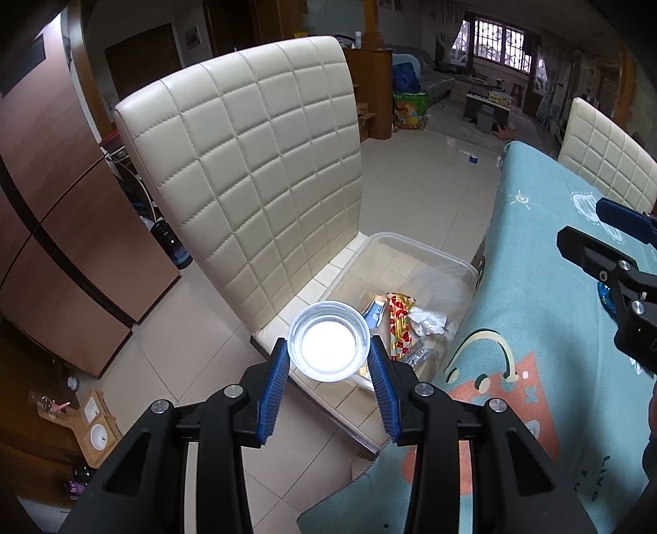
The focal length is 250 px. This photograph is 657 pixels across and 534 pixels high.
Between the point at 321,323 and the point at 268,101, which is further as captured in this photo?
the point at 268,101

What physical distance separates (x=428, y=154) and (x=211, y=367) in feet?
7.030

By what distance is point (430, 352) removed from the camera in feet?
1.476

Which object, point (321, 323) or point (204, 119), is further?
point (204, 119)

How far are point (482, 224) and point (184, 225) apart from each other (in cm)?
154.5

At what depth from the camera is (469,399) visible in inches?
5.93

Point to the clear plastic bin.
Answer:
(413,245)

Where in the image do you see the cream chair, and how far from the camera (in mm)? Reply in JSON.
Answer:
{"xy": [263, 173], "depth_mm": 346}

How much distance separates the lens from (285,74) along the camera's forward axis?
283mm

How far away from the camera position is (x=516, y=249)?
0.229 metres

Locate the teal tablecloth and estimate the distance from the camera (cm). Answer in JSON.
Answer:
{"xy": [534, 311], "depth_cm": 18.2}

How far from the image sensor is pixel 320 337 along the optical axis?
129 mm

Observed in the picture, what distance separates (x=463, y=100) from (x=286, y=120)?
439.3cm

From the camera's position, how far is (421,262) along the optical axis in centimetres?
45.8

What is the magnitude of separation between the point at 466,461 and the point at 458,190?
1762 millimetres

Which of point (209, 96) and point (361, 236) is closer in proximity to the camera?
point (209, 96)

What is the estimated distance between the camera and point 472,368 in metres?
0.169

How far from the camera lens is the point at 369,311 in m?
0.517

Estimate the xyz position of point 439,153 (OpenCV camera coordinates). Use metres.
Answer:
(0.954, -1.087, 1.836)

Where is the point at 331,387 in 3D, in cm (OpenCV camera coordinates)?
(0.5, 21.2, 46.3)
